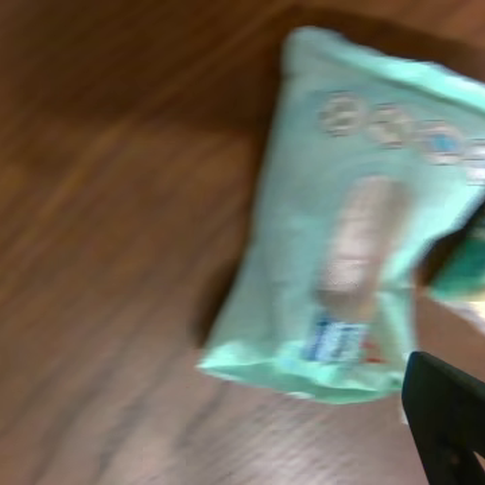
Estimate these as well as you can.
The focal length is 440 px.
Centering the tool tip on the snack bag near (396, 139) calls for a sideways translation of seven centimetres right.
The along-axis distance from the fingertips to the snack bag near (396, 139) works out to seven centimetres.
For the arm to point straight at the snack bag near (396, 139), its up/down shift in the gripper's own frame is four centimetres up.
